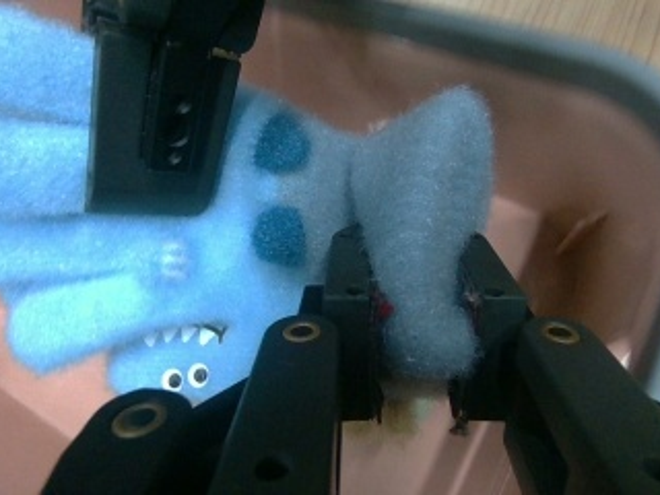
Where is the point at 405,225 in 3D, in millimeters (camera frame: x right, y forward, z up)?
(15, 86, 4)

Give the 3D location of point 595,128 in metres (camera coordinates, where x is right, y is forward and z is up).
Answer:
(0.066, 0.107, 0.030)

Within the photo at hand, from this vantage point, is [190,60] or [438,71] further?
[438,71]

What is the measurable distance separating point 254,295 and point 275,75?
0.342ft

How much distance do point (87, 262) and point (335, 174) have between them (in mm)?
60

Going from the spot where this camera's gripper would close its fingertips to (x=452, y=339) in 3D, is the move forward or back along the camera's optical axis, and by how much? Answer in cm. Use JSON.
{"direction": "back", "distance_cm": 3.6}

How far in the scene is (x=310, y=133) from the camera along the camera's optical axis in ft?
0.34

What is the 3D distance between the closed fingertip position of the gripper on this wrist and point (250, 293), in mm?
38

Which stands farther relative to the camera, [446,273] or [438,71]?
[438,71]

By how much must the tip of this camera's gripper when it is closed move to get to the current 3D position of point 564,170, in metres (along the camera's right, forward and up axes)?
(0.054, 0.020, 0.031)

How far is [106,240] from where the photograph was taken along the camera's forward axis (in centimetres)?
10.6

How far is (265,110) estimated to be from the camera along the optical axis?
4.37 inches

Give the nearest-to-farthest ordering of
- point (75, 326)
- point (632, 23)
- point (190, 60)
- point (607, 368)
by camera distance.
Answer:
point (607, 368)
point (190, 60)
point (75, 326)
point (632, 23)

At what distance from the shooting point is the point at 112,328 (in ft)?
0.36

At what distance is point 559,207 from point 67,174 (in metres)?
0.15

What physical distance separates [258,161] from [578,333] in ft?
0.26

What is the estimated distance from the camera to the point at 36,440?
0.650 ft

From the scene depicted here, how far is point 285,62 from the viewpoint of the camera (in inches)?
6.54

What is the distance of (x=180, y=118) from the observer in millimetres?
87

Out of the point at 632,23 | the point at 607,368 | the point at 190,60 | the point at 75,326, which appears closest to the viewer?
the point at 607,368

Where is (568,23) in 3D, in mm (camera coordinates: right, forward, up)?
(106, 191, 100)

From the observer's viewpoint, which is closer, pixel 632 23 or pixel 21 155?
pixel 21 155

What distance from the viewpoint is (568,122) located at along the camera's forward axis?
0.11m

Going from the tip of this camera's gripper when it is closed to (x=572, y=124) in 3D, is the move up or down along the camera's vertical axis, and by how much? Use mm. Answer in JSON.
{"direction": "up", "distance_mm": 40}

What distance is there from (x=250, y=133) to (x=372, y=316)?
57mm

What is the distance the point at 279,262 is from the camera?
10.8cm

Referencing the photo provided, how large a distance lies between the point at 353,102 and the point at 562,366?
5.14 inches
